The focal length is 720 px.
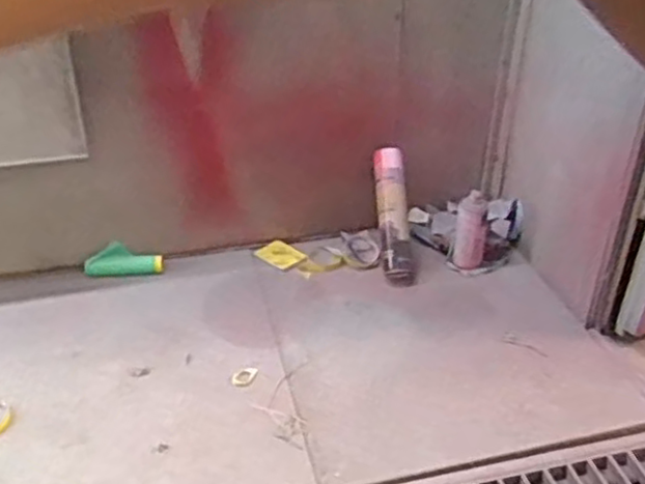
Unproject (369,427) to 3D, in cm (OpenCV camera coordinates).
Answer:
(7.8, 30.6, 118.8)

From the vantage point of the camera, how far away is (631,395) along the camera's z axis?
125.6 centimetres

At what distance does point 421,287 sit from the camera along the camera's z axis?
1.48 meters

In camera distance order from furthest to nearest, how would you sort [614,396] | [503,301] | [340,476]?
[503,301] > [614,396] > [340,476]

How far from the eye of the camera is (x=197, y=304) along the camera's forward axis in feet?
4.71

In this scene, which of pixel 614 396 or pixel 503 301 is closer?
pixel 614 396

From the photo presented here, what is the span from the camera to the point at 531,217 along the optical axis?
158.8 cm

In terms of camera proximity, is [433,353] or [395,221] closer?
[433,353]

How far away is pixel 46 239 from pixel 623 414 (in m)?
1.18

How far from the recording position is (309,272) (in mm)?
1532

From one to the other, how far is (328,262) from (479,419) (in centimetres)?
50.1

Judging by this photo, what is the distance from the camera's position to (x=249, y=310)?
1.43 m

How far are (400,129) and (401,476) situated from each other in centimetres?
73.6

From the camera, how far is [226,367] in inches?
51.49

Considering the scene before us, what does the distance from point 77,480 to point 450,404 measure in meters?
0.62

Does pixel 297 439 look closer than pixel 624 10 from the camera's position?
No

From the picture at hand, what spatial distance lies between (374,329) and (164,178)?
530 mm

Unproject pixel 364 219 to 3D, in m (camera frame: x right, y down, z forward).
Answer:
(0.096, -0.052, 1.642)

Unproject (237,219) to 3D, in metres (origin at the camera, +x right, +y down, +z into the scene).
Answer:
(-0.185, -0.050, 1.583)

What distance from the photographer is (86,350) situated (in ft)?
4.35

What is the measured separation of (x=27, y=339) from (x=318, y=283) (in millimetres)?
571

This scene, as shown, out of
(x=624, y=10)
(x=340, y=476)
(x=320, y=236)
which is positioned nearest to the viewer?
(x=624, y=10)

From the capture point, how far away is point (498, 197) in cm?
161.6
